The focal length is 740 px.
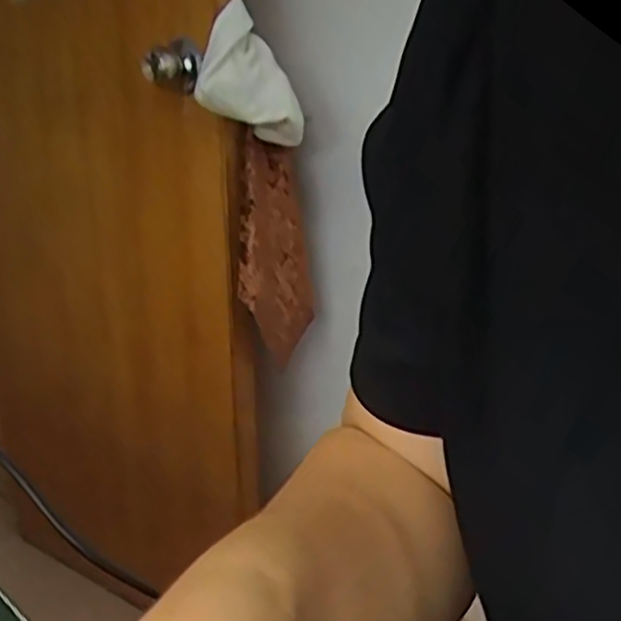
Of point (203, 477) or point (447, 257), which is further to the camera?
point (203, 477)

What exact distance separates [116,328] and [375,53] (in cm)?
61.7

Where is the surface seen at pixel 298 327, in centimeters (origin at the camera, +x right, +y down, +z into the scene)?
(-1.9, 2.6, 114.9)

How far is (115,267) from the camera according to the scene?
1225mm

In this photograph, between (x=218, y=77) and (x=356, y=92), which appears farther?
(x=356, y=92)

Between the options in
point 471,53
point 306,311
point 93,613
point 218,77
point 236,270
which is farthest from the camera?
point 93,613

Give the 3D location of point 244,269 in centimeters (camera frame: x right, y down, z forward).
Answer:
(-9.2, -5.6, 102.8)

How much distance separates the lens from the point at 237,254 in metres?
1.030

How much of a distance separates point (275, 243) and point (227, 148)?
0.155 meters

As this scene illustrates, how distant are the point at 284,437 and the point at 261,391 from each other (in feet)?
0.286

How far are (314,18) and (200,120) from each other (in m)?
0.220

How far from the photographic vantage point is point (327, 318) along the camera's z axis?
46.33 inches

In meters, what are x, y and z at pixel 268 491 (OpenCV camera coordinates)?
(-0.066, 0.287, 1.161)

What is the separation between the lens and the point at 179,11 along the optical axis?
1.009 m

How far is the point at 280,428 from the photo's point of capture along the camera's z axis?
1151 millimetres

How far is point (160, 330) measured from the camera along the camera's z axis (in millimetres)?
1267

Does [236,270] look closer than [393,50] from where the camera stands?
Yes

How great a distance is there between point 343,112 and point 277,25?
0.563ft

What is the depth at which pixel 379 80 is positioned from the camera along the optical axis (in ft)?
3.837

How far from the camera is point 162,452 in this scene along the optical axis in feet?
4.027

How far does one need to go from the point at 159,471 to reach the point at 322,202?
515 millimetres

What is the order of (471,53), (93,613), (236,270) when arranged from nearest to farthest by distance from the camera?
(471,53)
(236,270)
(93,613)

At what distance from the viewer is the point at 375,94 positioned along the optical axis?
116.4 cm
